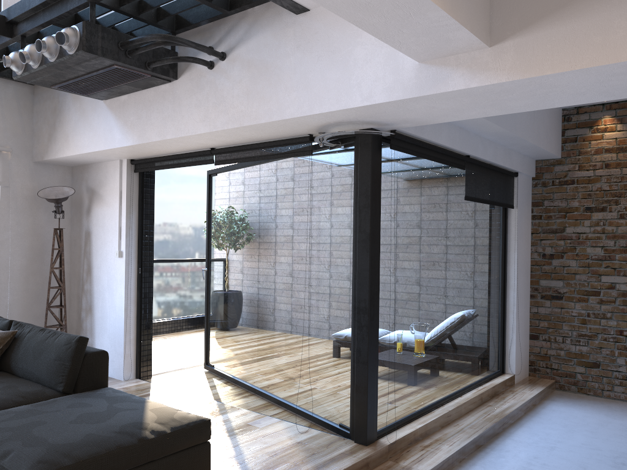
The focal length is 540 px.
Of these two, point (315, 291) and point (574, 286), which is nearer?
point (315, 291)

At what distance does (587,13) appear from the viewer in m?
2.26

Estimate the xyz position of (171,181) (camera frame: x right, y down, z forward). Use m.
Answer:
(-11.08, -4.84, 42.44)

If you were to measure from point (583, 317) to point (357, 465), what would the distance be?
3.43 metres

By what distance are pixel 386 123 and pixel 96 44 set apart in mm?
1896

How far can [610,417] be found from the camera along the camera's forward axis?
480cm

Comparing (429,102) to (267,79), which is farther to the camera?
(267,79)

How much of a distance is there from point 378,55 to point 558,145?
3.49 metres

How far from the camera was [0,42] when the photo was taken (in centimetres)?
419

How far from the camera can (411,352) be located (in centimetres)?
404

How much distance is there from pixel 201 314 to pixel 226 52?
5500 millimetres

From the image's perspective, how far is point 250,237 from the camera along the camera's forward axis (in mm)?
4869

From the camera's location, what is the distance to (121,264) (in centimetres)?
505

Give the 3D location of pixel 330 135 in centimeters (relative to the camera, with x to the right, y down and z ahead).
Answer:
(11, -69, 345)

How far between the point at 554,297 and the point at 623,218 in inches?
40.6

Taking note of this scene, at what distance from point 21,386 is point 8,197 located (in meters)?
2.41

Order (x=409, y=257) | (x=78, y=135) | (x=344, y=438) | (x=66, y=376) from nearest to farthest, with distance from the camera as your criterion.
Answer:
(x=66, y=376)
(x=344, y=438)
(x=409, y=257)
(x=78, y=135)

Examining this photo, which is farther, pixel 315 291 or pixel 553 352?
pixel 553 352

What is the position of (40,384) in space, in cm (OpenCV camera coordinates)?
(-176, 91, 350)

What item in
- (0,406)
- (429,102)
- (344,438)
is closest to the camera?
(429,102)

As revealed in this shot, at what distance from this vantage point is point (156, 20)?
3.75 metres

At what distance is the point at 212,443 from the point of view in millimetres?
3502

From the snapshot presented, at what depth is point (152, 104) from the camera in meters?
4.11
